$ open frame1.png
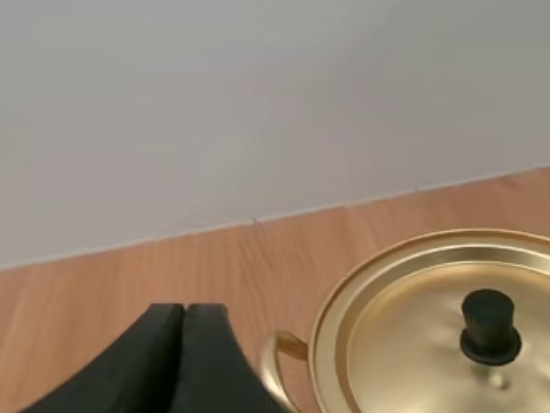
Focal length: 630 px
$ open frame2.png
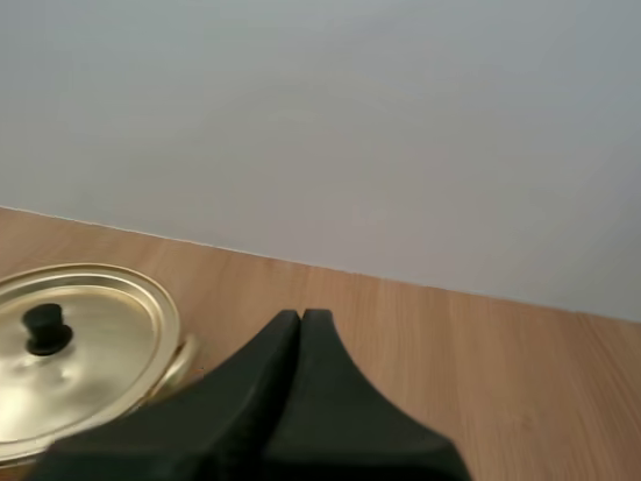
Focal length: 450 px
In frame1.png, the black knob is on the right.
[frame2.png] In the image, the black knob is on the left.
